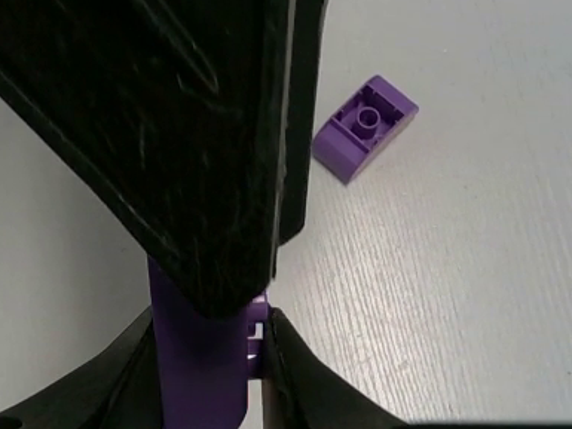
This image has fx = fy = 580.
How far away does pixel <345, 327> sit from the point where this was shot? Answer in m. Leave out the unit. 0.327
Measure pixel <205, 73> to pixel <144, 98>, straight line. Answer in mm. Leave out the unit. 10
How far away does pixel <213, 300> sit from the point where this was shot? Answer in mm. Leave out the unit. 93
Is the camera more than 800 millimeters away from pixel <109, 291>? nope
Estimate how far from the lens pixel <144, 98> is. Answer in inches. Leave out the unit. 3.5
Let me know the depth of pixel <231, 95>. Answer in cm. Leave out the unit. 8.7
